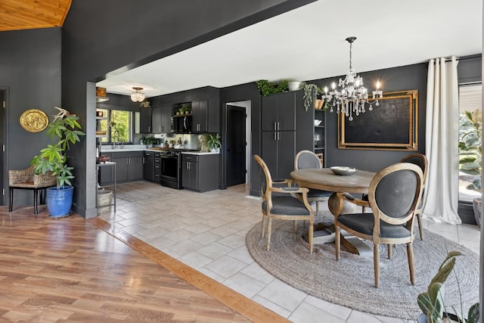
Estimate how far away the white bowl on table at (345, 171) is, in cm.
305.3
